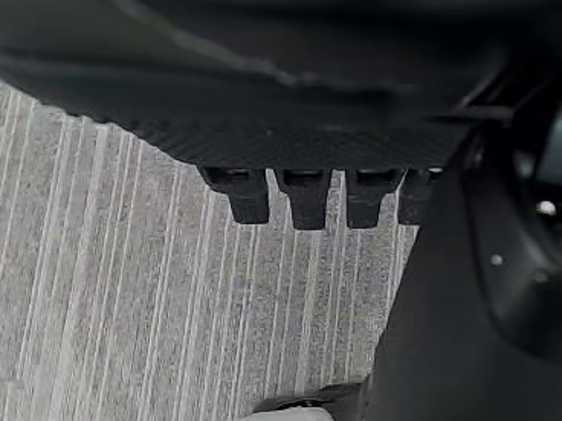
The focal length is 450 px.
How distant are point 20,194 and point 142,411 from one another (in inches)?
12.78

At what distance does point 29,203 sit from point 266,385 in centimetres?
38.9

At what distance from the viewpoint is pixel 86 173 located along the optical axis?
0.653 meters

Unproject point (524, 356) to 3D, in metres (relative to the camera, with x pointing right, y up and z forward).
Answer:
(0.028, -0.017, 0.049)

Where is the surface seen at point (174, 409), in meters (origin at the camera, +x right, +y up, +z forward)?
(-0.135, -0.252, 0.567)

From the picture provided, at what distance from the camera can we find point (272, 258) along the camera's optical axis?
1.992ft

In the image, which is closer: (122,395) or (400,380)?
(400,380)

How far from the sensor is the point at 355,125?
65 millimetres

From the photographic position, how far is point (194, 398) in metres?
0.569

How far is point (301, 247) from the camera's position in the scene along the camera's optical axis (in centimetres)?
60.8

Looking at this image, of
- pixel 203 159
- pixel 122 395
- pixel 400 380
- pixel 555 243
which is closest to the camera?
pixel 555 243

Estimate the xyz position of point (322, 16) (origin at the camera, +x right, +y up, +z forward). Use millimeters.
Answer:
(4, 18, 47)

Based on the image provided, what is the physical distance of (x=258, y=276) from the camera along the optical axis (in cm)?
60.2

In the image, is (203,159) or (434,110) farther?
(203,159)

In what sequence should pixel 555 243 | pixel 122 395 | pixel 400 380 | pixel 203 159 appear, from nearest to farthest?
pixel 555 243 < pixel 400 380 < pixel 203 159 < pixel 122 395

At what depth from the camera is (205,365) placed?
57.8 cm

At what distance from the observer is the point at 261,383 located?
56.6 centimetres

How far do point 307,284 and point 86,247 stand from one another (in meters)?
0.291

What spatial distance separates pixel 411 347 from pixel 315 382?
53.3 cm

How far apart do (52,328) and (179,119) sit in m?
0.624

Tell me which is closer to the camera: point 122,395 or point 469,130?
point 469,130

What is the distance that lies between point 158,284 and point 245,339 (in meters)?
0.134

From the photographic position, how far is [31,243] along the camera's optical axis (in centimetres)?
63.4
